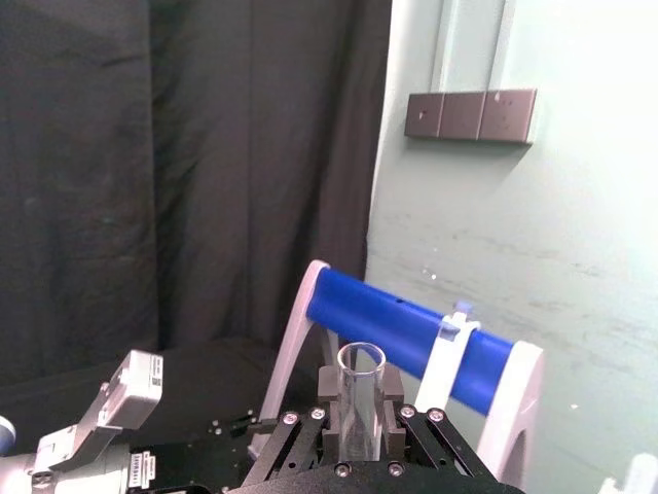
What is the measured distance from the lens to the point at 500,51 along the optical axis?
0.72 meters

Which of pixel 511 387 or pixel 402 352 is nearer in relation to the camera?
pixel 511 387

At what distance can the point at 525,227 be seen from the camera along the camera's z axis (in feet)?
2.39

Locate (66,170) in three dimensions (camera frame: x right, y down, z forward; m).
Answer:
(-0.398, -0.118, 0.610)

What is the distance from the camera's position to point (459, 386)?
0.38 metres

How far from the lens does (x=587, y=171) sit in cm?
64.7

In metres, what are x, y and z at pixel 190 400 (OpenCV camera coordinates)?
(-0.227, 0.253, 0.665)

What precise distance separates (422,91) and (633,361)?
2.051 ft

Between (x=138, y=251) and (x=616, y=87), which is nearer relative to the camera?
(x=616, y=87)

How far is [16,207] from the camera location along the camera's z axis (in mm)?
587

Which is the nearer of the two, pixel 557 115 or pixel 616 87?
pixel 616 87

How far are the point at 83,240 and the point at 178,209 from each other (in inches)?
6.53

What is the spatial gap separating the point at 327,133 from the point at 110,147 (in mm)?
425

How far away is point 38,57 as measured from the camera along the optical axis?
21.68 inches

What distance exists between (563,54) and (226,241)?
0.69 metres

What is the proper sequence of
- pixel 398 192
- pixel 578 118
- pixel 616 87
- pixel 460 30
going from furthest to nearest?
pixel 398 192, pixel 460 30, pixel 578 118, pixel 616 87

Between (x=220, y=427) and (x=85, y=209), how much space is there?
43.2 cm

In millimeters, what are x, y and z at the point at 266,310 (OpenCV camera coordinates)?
(-140, 143, 925)

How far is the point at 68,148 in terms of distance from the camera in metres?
0.60

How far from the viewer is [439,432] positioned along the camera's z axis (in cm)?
12.4

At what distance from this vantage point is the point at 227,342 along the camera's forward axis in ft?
2.83

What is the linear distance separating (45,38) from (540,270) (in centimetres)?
84.8

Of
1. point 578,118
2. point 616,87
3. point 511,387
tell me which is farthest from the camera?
point 578,118
